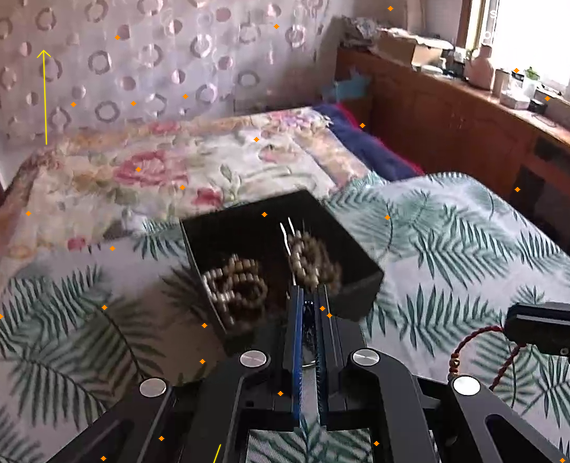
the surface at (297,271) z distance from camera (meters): 0.264
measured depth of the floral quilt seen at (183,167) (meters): 1.029
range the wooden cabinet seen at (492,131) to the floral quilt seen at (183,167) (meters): 1.279
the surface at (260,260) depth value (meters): 0.310
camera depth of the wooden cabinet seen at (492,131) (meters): 1.155
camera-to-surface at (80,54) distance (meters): 1.388
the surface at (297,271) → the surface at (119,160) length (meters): 1.056
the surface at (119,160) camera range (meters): 1.064
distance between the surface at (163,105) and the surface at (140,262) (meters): 1.833
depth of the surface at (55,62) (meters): 1.342
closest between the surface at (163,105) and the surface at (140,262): surface at (140,262)
